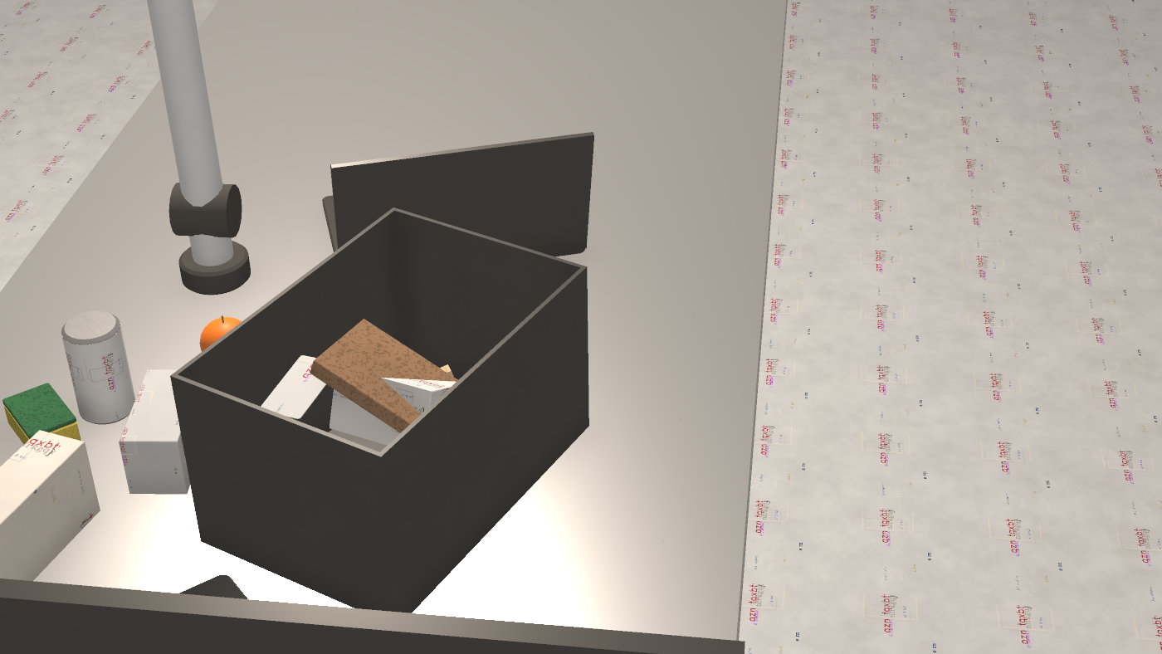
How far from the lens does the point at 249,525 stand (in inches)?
69.06

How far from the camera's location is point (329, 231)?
2330 millimetres

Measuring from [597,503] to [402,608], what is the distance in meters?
0.268

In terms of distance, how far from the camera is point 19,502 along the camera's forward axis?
172.4 cm

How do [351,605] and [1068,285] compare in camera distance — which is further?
[1068,285]

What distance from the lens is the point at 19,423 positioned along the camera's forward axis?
76.20 inches

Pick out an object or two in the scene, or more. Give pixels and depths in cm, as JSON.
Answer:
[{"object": "sponge", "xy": [40, 413], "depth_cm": 194.9}]

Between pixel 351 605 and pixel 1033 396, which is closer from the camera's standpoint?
pixel 351 605

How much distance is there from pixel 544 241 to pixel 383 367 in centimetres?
52.1

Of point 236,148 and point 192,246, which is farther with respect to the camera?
point 236,148

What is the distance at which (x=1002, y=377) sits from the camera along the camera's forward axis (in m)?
3.231

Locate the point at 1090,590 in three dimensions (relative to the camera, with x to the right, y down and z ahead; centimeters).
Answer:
(82.6, 42.7, 274.8)

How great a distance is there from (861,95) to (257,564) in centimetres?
276.3

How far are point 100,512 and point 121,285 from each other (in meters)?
0.464

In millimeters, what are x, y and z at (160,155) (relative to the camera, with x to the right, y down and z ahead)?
(-628, -256, 2530)

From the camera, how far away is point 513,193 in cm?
217.3

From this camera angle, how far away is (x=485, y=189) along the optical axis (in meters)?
2.156

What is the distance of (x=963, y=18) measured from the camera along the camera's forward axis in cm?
457.8
